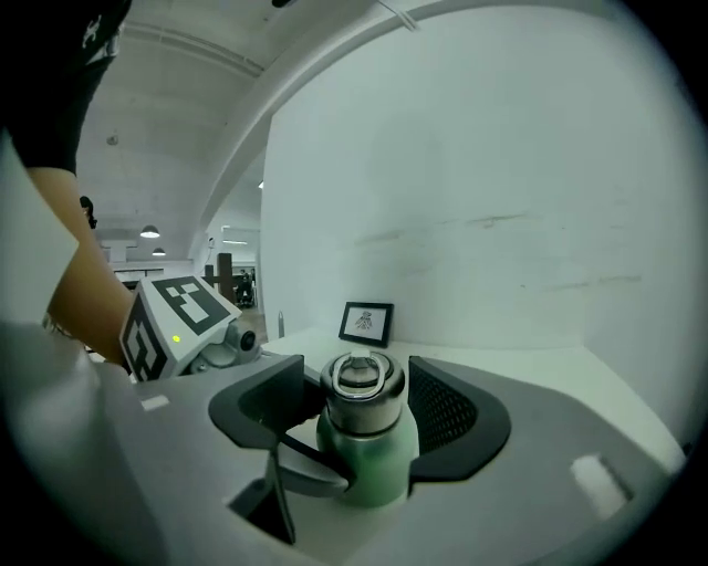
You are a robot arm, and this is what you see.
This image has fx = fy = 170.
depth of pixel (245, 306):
424.1 cm
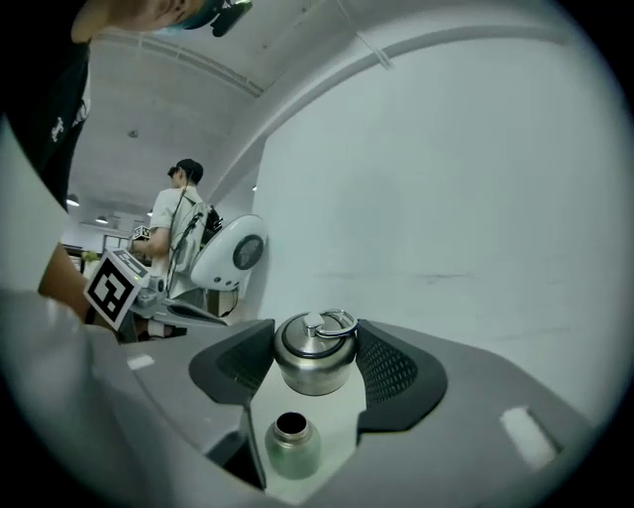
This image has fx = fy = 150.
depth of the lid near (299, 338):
8.5 cm
